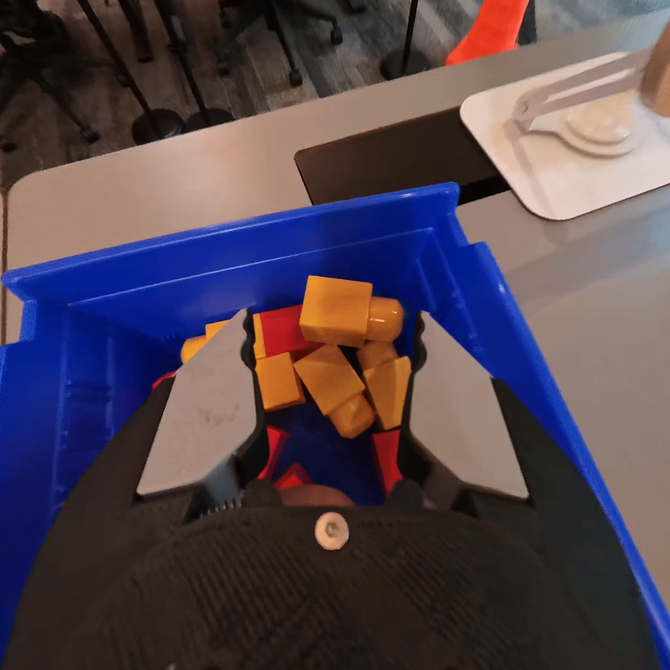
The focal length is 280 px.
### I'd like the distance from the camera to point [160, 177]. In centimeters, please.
about 27 centimeters

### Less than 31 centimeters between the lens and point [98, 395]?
yes

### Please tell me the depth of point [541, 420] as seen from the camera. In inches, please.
about 4 inches

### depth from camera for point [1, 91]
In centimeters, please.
about 130 centimeters

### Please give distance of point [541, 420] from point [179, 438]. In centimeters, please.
about 13 centimeters

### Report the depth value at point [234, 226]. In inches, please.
about 5 inches

